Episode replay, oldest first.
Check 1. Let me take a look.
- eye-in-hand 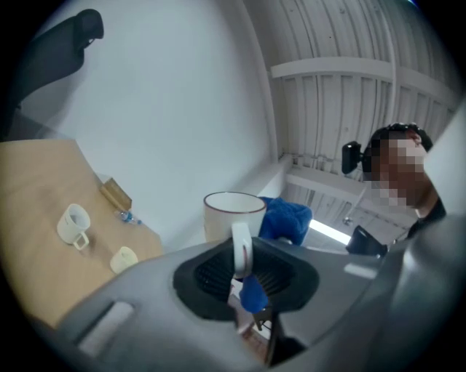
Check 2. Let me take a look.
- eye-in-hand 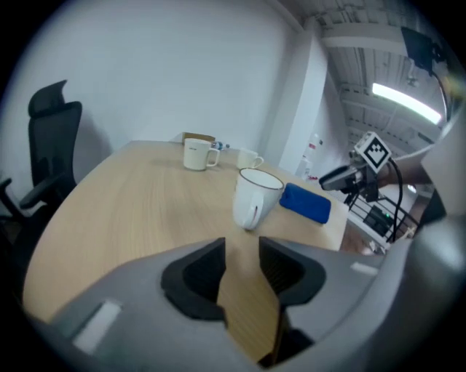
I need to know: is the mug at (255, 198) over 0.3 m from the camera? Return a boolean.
false
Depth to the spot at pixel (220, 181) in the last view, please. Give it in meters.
The camera is 0.35 m from the spot at pixel (220, 181) in the last view.
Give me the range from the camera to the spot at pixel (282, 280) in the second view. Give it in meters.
0.07 m or so.
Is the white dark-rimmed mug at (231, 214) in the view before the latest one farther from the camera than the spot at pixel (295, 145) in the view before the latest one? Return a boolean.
false
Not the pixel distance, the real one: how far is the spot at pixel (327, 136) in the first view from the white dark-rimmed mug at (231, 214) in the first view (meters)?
Looks like 1.91 m.
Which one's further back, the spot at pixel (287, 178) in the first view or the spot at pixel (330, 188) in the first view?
That would be the spot at pixel (287, 178) in the first view.
